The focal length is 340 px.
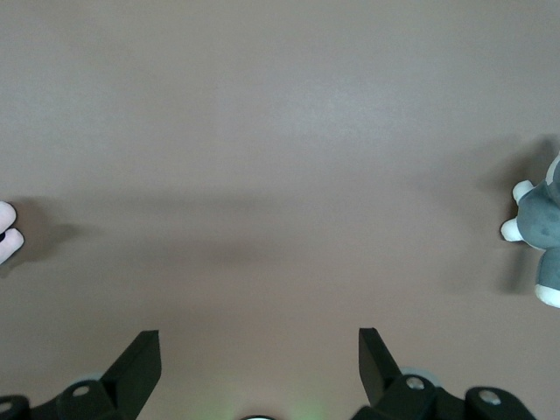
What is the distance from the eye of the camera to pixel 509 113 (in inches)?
22.60

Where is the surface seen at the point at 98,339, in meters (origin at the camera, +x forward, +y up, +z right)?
(0.661, -0.252, -0.362)

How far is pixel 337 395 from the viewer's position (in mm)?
677

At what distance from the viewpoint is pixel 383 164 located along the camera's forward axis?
59.4cm

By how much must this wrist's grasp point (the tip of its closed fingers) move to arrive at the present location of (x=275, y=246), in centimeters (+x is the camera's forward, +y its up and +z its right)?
(45.9, -0.4, -0.2)

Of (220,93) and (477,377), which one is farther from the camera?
(477,377)

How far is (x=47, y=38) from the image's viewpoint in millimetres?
561

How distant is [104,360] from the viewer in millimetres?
669

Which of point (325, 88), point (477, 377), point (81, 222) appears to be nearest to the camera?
point (325, 88)

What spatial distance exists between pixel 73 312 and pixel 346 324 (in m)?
0.531

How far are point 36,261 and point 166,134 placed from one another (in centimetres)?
35.1

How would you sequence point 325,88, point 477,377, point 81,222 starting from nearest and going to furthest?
point 325,88, point 81,222, point 477,377

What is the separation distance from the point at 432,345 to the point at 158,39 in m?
0.746

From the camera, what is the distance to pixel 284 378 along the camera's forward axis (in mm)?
671

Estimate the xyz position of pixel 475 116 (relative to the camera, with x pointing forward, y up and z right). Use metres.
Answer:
(0.576, 0.162, 0.332)

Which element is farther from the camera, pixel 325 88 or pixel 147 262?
pixel 147 262

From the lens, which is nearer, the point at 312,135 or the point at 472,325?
the point at 312,135

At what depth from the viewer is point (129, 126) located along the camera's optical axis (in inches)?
23.10

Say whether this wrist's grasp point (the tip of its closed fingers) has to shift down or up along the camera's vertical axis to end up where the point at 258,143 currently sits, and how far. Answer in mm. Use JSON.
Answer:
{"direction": "up", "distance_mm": 177}

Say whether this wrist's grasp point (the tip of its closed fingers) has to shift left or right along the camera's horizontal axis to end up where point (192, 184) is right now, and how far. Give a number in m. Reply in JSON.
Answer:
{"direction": "left", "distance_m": 0.150}

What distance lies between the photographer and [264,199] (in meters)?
0.607

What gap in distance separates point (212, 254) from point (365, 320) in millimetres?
317

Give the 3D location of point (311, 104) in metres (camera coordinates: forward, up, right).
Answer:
(0.577, 0.182, 0.051)

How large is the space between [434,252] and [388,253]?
8.4 cm

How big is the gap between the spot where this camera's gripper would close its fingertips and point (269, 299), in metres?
0.490

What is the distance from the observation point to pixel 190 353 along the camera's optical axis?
66.4 centimetres

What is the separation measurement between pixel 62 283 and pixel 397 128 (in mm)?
682
